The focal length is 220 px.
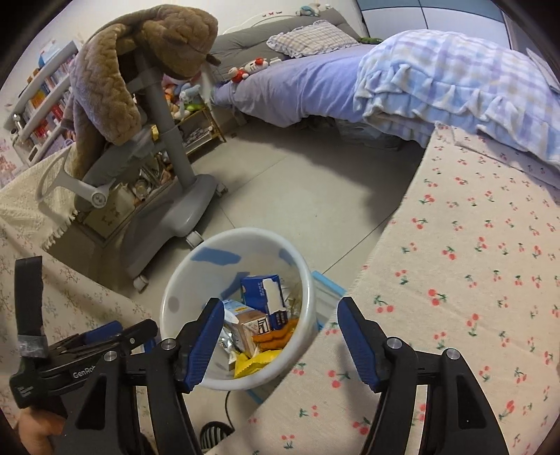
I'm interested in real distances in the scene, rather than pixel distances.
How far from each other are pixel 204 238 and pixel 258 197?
264 millimetres

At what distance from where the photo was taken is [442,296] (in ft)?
0.437

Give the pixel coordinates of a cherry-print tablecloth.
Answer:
(472, 280)

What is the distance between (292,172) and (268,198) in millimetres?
169

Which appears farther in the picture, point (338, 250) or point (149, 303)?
point (149, 303)

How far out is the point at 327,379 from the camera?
0.434 ft

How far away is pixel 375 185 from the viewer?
0.657 m

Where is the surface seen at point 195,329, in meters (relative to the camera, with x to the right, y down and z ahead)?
(-0.039, 0.037, 0.087)

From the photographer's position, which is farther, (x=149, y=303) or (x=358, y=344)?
(x=149, y=303)

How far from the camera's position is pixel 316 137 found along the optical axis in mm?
983

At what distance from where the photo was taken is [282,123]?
91.9 centimetres

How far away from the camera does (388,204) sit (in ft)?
1.940

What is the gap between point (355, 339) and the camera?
0.089m

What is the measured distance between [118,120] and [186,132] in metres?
1.102

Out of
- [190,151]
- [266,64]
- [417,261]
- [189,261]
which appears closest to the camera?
[417,261]

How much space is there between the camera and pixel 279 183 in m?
0.838

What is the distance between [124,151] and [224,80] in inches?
38.27

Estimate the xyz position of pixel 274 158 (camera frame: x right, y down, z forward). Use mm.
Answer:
(-33, -421, 980)
